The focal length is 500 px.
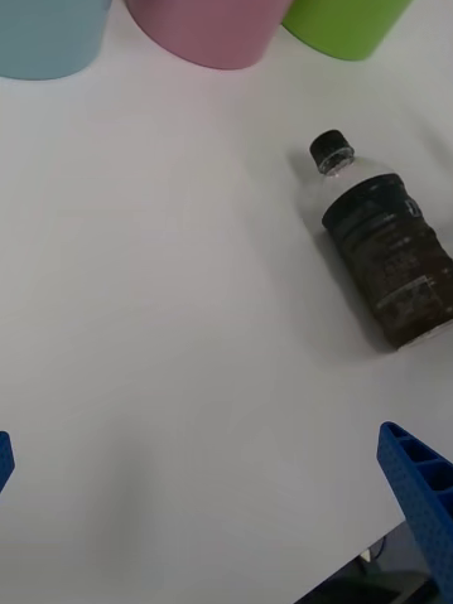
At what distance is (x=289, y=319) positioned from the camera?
37.1 cm

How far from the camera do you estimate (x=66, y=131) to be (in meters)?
0.369

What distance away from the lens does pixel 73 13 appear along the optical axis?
0.343 metres

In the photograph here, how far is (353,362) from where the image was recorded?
377 mm

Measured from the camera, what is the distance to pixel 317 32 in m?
0.533

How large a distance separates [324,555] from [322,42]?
499 mm

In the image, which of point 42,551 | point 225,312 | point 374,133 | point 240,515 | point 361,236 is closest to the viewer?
point 42,551

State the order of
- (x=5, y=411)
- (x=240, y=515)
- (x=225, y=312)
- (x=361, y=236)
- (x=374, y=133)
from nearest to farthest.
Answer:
(x=5, y=411) → (x=240, y=515) → (x=225, y=312) → (x=361, y=236) → (x=374, y=133)

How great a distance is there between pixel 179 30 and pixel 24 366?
327 millimetres

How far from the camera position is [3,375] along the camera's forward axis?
0.904ft

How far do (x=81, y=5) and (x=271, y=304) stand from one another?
0.254 m

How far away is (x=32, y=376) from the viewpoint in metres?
0.282

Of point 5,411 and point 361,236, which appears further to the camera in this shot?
point 361,236

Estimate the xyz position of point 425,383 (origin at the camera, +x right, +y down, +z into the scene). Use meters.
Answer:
(0.155, 0.064, 0.395)

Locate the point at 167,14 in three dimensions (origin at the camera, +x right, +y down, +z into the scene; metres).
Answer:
(-0.052, -0.251, 0.428)

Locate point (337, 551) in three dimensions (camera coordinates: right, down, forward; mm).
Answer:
(68, 154, 308)

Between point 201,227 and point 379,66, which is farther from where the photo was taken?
point 379,66

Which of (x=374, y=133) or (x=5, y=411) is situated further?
(x=374, y=133)

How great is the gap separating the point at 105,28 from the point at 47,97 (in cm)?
8.5

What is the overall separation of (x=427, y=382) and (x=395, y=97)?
34.5 centimetres

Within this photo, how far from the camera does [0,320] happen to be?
288 millimetres

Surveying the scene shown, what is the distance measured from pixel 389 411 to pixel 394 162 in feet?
0.884

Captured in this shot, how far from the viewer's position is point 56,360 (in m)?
0.291
